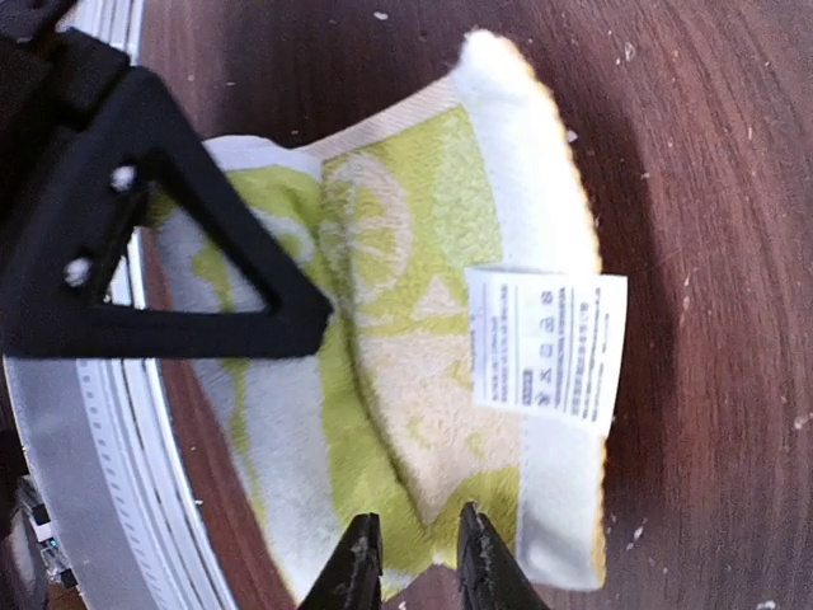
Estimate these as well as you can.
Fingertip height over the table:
0.03m.
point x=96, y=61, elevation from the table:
0.08m.
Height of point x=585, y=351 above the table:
0.02m.
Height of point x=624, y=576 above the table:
0.00m.
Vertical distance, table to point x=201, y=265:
0.05m.
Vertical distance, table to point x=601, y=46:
0.00m.
